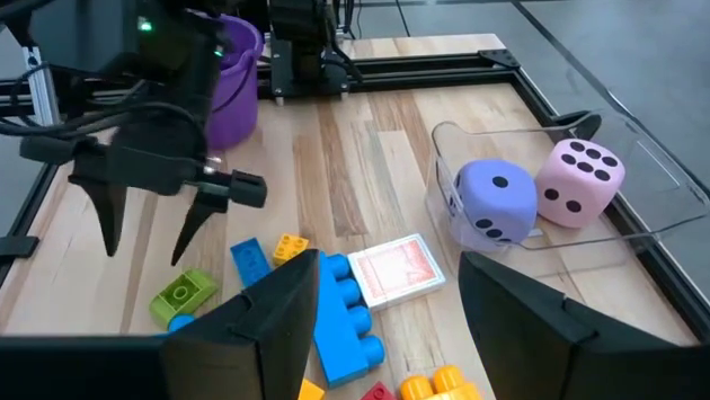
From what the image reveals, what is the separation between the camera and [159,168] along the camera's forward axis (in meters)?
0.254

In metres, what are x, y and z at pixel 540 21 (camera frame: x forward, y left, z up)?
(2.823, -1.441, 1.384)

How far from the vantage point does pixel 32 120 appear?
0.556m

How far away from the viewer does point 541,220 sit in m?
0.468

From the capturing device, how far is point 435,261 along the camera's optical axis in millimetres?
406

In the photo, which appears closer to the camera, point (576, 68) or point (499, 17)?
point (576, 68)

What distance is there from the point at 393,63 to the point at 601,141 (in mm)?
356

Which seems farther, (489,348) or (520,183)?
(520,183)

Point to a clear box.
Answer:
[559, 190]

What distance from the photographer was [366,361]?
1.076ft

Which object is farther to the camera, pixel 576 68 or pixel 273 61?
pixel 576 68

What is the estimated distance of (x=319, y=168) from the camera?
0.518 meters

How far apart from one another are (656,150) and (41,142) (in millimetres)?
588

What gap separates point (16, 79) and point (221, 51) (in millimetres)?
527

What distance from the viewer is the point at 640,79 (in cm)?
235.3

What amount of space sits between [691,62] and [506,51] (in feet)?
9.153

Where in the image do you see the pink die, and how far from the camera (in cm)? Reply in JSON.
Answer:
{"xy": [579, 177], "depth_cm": 41.1}

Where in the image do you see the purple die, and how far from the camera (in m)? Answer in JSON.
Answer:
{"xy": [496, 201], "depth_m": 0.380}

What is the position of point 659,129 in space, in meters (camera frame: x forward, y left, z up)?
(2.033, -1.713, 0.399)

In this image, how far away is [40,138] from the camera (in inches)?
10.42
